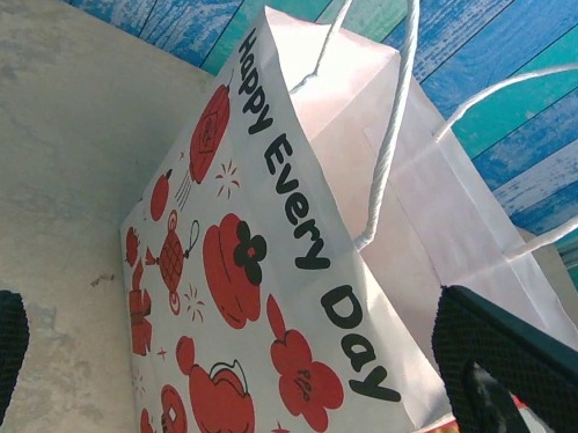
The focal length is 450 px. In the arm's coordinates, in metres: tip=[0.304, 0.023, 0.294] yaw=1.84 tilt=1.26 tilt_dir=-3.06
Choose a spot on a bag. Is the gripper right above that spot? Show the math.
Bag: at (266, 329)
Going straight down, the gripper lands: below the picture
Gap right in the picture ~ 0.069 m
Gap up in the picture ~ 0.041 m
Picture right, in the arm's axes = (cos(yaw), sin(yaw)) = (cos(1.84), sin(1.84)) = (-0.266, 0.964)
Picture up, in the arm's axes = (-sin(yaw), cos(yaw)) = (-0.964, -0.266)
Move = gap right * picture right + gap up * picture up = 0.069 * (-0.266, 0.964) + 0.041 * (-0.964, -0.266) = (-0.058, 0.056) m
New position = tip + move = (0.304, 0.023) + (-0.058, 0.056) = (0.246, 0.079) m
Length of the move = sqrt((-0.058)**2 + 0.056**2) = 0.081 m
Lined up (within 0.02 m)? 0.081 >= 0.02, so no
